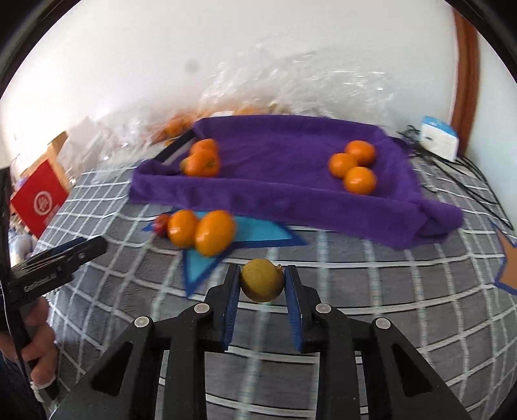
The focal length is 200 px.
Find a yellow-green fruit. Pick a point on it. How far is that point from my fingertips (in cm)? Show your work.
Where the fingertips would meet: pixel (264, 275), depth ≈ 12.9 cm
Yellow-green fruit: pixel (262, 280), depth ≈ 10.3 cm
Forward = object depth − fingertip depth = 10.3 − 12.9 = -2.6 cm
Right of the fingertips ≈ -0.1 cm
Down from the fingertips ≈ -0.4 cm
Distance = √(forward² + right² + down²) = √((-2.6)² + (-0.1)² + (-0.4)²) = 2.6 cm
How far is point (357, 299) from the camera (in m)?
0.128
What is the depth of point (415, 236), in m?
0.141
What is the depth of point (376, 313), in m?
0.117
